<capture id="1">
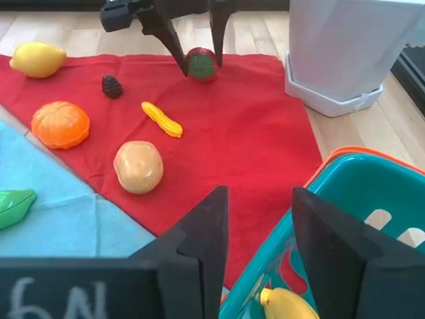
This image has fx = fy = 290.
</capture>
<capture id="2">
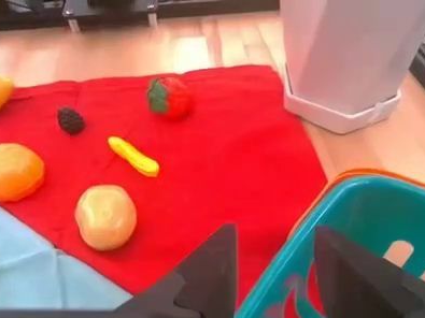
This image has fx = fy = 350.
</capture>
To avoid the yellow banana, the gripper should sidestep right.
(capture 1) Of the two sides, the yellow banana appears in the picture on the right.
